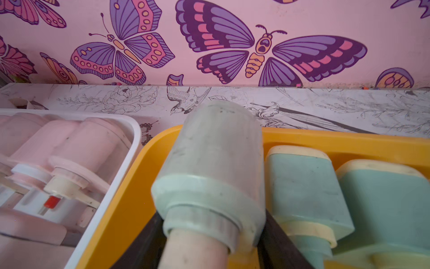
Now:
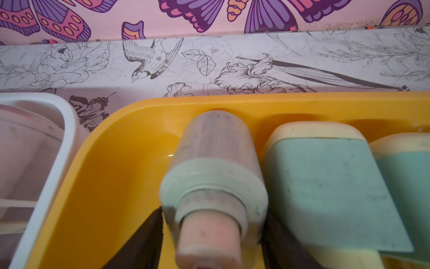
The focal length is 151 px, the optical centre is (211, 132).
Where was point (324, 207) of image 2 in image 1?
[294, 194]
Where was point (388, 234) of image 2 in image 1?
[335, 214]
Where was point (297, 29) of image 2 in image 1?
[302, 86]
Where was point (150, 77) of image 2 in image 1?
[184, 112]
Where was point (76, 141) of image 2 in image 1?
[139, 144]
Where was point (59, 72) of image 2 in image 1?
[121, 104]
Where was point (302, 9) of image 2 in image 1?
[305, 72]
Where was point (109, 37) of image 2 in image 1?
[157, 83]
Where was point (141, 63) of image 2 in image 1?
[178, 102]
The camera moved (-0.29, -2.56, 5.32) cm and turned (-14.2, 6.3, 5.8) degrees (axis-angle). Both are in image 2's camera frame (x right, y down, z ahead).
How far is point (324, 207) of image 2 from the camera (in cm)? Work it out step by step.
In image 1: (294, 194)
Lens distortion: small, but non-square pixels can throw off triangulation
Estimated depth: about 7.2 cm
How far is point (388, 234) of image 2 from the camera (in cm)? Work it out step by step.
In image 1: (335, 214)
Lens distortion: small, but non-square pixels can throw off triangulation
Estimated depth: about 6.7 cm
